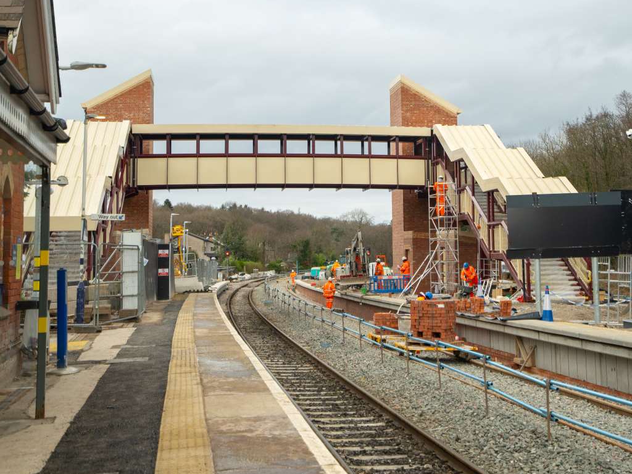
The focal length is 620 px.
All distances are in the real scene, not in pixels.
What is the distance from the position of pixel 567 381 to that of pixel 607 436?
24.1 ft

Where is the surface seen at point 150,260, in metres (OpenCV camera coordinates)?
(-7.22, 1.03, 26.88)

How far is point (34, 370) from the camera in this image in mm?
11438

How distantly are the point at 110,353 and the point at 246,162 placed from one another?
1996 centimetres

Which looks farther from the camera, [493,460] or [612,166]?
[612,166]

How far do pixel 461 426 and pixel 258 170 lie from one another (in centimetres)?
2487

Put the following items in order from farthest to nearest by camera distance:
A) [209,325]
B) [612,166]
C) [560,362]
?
[612,166]
[209,325]
[560,362]

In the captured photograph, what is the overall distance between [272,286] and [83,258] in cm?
3648

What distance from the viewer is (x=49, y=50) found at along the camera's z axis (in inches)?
421

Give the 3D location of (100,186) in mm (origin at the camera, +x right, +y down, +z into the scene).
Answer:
(-9099, -2155, 25975)

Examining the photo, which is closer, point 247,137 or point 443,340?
point 443,340

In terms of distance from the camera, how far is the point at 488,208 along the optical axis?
27.5 meters

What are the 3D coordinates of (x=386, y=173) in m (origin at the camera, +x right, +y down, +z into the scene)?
(3.75, -3.40, 33.12)

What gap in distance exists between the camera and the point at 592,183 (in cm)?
3586

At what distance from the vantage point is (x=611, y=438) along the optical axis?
780cm

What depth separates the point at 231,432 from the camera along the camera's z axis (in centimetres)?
714

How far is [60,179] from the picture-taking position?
13621 millimetres

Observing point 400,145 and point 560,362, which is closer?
point 560,362

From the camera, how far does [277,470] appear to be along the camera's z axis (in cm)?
588

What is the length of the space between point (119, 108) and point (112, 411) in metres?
28.5

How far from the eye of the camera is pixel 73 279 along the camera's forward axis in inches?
933

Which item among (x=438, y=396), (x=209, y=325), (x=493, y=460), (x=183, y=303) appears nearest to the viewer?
(x=493, y=460)

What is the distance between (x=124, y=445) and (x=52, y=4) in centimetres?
765
